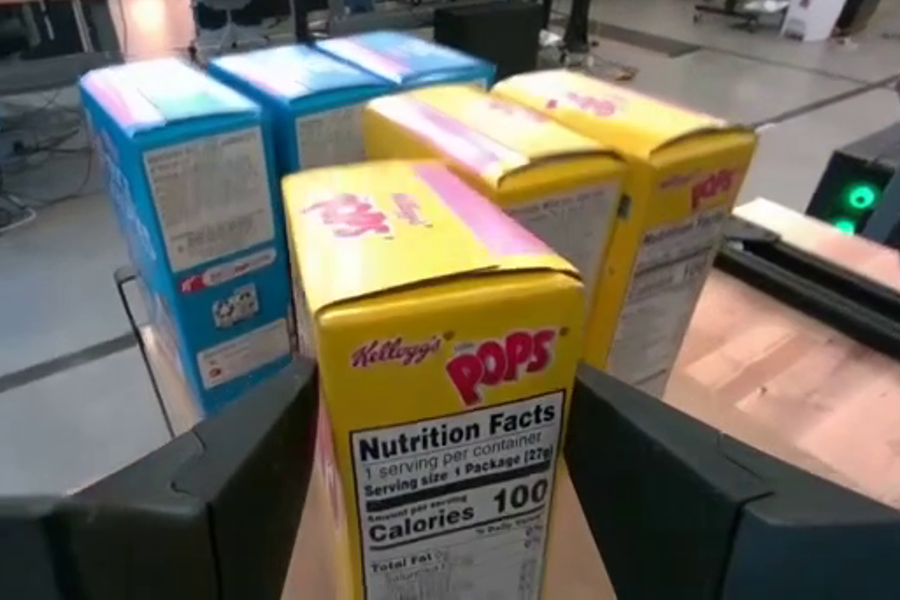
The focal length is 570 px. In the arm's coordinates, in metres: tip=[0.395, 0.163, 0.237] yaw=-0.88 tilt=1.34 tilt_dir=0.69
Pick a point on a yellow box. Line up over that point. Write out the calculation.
Yellow box: at (434, 372)
Where the gripper would land: (445, 388)
Error right in the picture ≈ -0.004 m
Error up in the picture ≈ -0.016 m, after correcting for the viewing angle (in raw pixels, the point is above the landing spot)
Picture right, in the arm's axes = (cos(yaw), sin(yaw)) = (cos(-0.88), sin(-0.88)) = (0.637, -0.771)
Picture up, in the arm's axes = (-sin(yaw), cos(yaw)) = (0.771, 0.637)
Move = error right · picture right + error up · picture up = -0.004 · (0.637, -0.771) + (-0.016) · (0.771, 0.637) = (-0.015, -0.007) m
Target = tip + move = (0.395, 0.163) + (-0.015, -0.007) = (0.380, 0.156) m
Length of the move = √((-0.015)² + (-0.007)²) = 0.017 m
Lined up before the move (within 0.02 m)? 0.017 < 0.02, so yes
